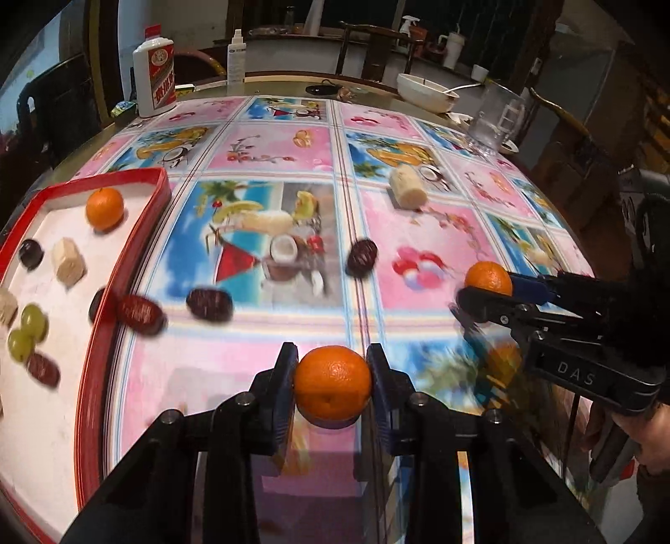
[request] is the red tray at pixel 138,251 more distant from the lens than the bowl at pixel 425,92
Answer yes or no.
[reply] no
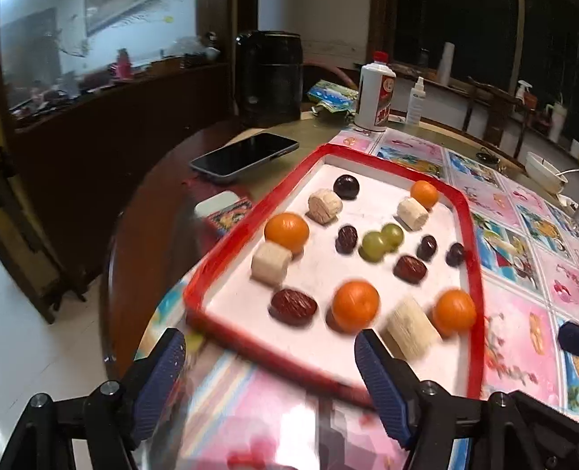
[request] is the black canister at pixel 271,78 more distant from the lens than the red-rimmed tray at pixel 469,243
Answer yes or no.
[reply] yes
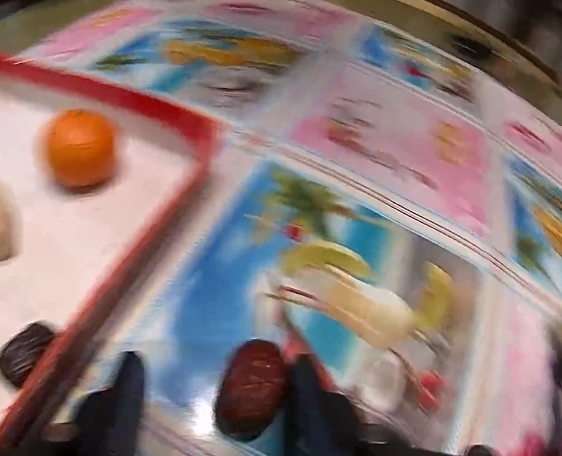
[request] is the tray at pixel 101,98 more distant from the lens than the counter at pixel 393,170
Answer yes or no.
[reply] no
